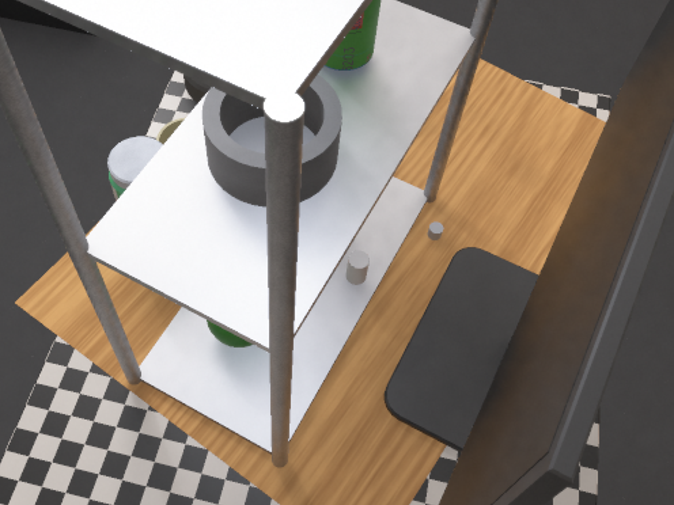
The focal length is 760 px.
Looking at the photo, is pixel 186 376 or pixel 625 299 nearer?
pixel 625 299

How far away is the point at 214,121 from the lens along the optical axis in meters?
0.54

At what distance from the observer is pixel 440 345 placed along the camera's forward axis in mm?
783

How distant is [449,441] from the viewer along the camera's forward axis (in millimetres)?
732

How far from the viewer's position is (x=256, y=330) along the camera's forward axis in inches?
20.14

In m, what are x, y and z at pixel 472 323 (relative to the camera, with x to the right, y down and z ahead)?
(0.140, 0.074, 0.798)

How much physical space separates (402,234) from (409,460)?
25.1 centimetres

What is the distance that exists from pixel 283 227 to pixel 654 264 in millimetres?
1694

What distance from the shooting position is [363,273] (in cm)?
79.5

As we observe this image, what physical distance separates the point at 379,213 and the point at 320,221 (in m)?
0.31

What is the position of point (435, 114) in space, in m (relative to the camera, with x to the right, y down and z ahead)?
(0.123, -0.172, 0.954)

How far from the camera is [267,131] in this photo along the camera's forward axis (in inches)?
11.81

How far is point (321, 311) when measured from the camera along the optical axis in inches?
31.30

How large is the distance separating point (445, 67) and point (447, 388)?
31.4 centimetres

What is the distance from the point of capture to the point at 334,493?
27.91 inches

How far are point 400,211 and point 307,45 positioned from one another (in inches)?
22.18

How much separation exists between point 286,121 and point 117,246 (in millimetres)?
287

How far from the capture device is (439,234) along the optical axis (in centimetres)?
84.9

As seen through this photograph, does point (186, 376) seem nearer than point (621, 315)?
No

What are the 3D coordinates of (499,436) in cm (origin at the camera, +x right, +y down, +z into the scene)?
(8.3, 9.5, 39.5)
